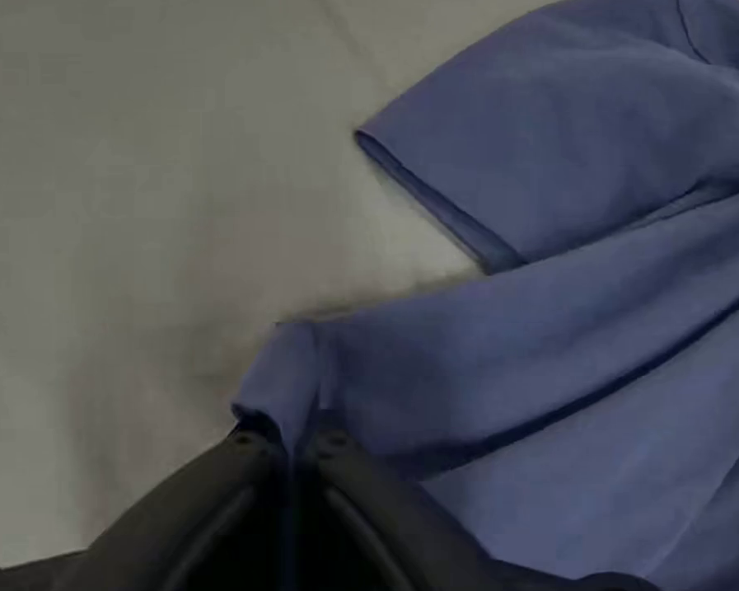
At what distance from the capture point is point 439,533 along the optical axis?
0.072 metres

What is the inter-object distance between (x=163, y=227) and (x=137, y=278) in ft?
0.058

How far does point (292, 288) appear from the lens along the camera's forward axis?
0.130 m

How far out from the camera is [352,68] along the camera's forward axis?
0.164 meters

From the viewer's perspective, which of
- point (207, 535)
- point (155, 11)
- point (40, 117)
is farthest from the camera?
point (155, 11)

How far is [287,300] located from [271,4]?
5.47 inches

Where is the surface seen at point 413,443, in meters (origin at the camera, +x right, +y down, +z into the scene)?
(0.015, 0.048, 0.149)

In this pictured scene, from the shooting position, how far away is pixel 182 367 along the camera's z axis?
118 millimetres

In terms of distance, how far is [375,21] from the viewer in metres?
0.177

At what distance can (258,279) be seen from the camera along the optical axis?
0.425 feet

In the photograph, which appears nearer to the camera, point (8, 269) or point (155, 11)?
point (8, 269)

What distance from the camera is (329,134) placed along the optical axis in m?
0.151

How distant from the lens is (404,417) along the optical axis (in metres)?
0.147

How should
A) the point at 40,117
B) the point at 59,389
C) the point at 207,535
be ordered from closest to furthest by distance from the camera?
1. the point at 207,535
2. the point at 59,389
3. the point at 40,117

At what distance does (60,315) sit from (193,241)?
0.047 meters

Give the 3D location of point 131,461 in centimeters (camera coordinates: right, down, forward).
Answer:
(-6.0, 4.6, 10.8)

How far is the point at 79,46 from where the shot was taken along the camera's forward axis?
157 mm

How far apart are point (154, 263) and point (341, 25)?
0.414 ft

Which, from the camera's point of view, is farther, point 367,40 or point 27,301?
point 367,40

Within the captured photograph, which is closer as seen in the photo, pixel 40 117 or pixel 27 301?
pixel 27 301

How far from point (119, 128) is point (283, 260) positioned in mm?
81

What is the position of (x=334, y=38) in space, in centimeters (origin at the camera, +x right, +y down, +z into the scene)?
(-1.2, -10.4, 17.0)

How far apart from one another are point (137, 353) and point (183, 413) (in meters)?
0.022
